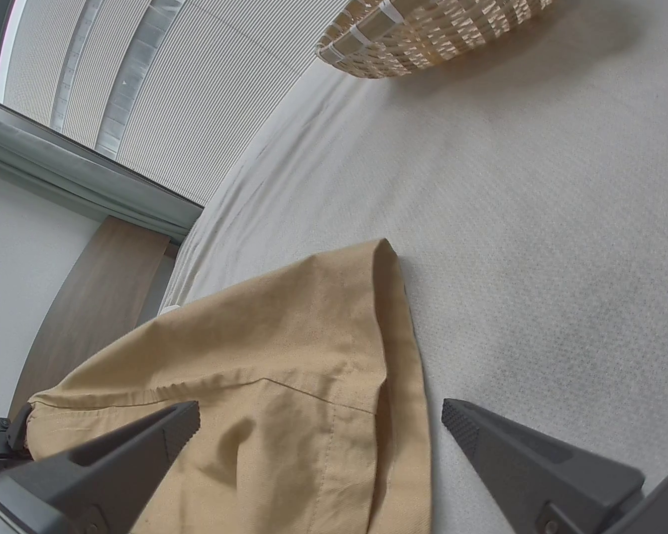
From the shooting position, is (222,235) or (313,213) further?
(222,235)

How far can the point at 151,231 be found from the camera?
4.126 feet

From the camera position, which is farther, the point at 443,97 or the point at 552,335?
the point at 443,97

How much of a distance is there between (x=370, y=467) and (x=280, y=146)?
0.513 m

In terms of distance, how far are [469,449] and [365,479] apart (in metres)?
0.049

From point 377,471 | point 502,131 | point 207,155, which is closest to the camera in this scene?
point 377,471

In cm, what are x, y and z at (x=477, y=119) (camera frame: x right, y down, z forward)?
(8.8, -9.0, 13.5)

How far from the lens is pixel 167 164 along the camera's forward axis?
110.1 centimetres

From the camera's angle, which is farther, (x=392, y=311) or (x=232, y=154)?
(x=232, y=154)

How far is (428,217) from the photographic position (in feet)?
0.452

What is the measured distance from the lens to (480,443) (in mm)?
62

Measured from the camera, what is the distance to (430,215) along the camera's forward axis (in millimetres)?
137

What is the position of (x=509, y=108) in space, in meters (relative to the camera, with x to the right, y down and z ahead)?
(0.102, -0.092, 0.119)

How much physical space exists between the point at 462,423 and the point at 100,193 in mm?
1581

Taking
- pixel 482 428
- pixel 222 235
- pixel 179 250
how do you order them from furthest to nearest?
pixel 179 250
pixel 222 235
pixel 482 428

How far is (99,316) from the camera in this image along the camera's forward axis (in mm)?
836

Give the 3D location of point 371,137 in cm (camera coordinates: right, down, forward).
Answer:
(3.5, -12.0, 22.5)

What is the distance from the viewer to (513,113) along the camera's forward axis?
0.116 m

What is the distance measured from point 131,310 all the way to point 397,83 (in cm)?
127.6

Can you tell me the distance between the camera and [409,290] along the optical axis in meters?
0.128

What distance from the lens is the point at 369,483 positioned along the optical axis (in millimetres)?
88

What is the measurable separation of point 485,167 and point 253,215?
35.7cm

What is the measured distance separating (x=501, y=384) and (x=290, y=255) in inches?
8.10
